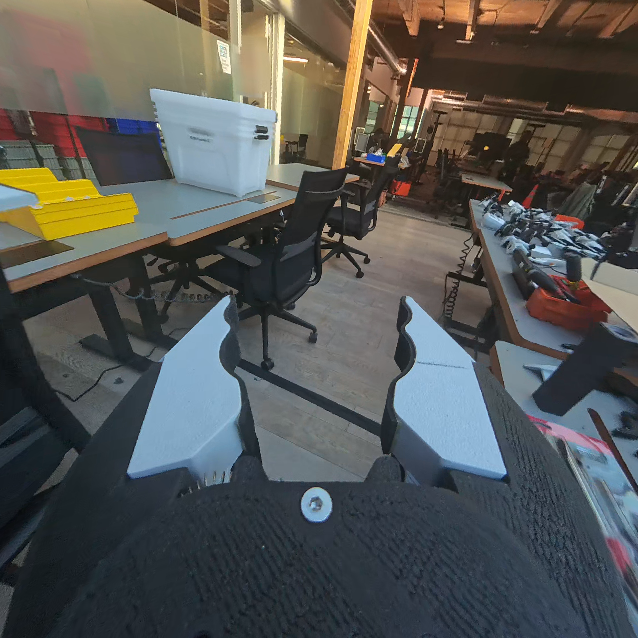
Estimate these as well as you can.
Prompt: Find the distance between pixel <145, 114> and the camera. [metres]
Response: ~2.874 m

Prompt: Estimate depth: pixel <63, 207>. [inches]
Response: ~30.4 in

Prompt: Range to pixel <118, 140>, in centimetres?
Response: ~154.4 cm

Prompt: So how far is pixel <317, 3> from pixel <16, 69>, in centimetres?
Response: ~497.1 cm

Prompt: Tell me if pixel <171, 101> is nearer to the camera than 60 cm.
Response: No

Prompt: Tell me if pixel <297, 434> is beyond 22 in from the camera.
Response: Yes

